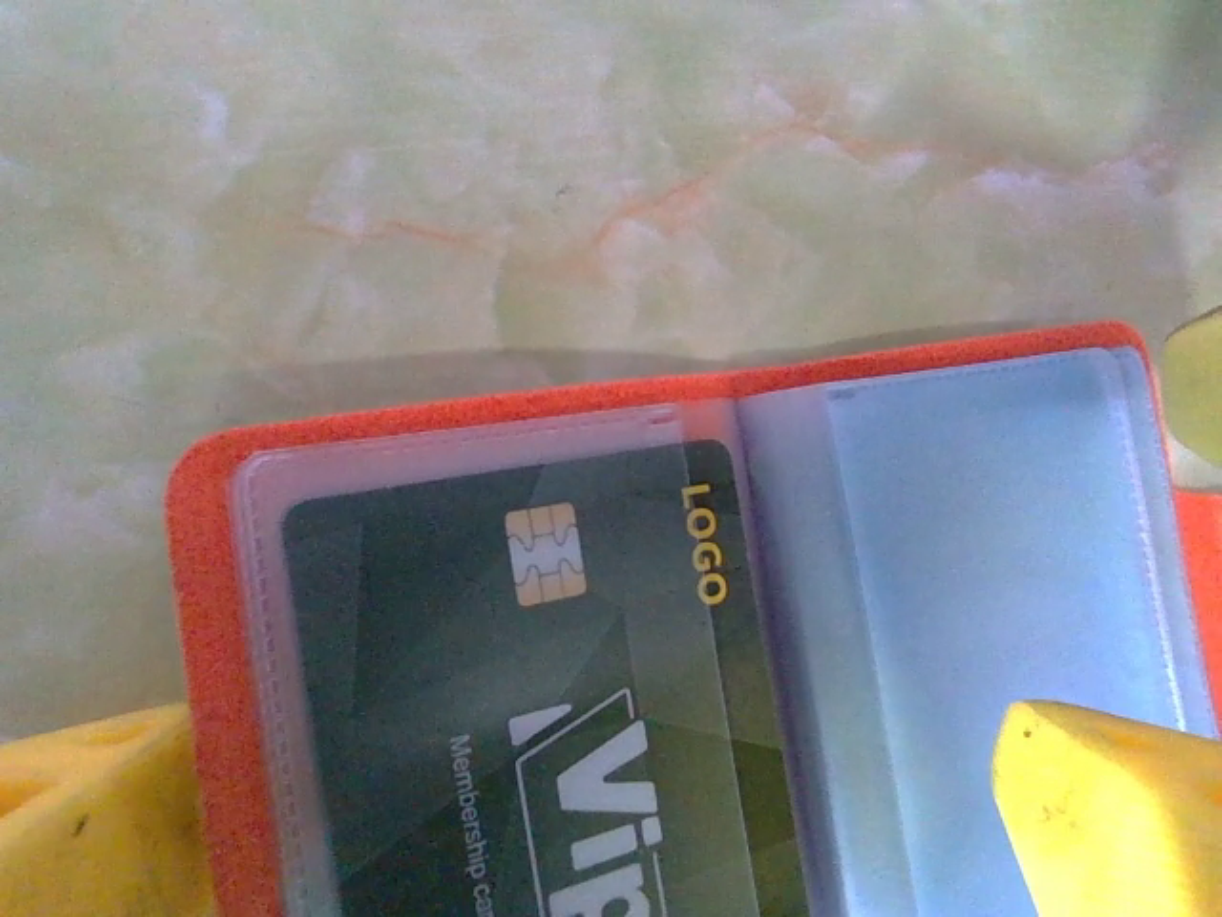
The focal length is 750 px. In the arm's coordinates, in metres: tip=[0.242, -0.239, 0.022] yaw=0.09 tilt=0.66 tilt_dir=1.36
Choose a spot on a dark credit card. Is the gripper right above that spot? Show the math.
Dark credit card: pixel (537, 663)
Going straight down, the gripper lands at: (619, 692)
Error right in the image ≈ -0.012 m
Error up in the image ≈ 0.005 m
Image right, in the arm's axes = (cos(yaw), sin(yaw)) = (cos(0.09), sin(0.09)) = (0.996, 0.090)
Image up, in the arm's axes = (-sin(yaw), cos(yaw)) = (-0.090, 0.996)
Move = error right × image right + error up × image up = -0.012 × (0.996, 0.090) + 0.005 × (-0.090, 0.996) = (-0.012, 0.004) m
New position = tip + move = (0.242, -0.239) + (-0.012, 0.004) = (0.230, -0.235) m
Length of the move = √((-0.012)² + 0.004²) = 0.013 m
Lined up (within 0.02 m)? 0.013 < 0.02, so yes
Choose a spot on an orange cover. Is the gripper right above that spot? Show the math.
Orange cover: pixel (210, 610)
Going straight down, the gripper lands at: (619, 692)
Error right in the image ≈ -0.046 m
Error up in the image ≈ 0.011 m
Image right, in the arm's axes = (cos(yaw), sin(yaw)) = (cos(0.09), sin(0.09)) = (0.996, 0.090)
Image up, in the arm's axes = (-sin(yaw), cos(yaw)) = (-0.090, 0.996)
Move = error right × image right + error up × image up = -0.046 × (0.996, 0.090) + 0.011 × (-0.090, 0.996) = (-0.047, 0.007) m
New position = tip + move = (0.242, -0.239) + (-0.047, 0.007) = (0.195, -0.232) m
Length of the move = √((-0.047)² + 0.007²) = 0.048 m
Lined up (within 0.02 m)? 0.048 ≥ 0.02, so no
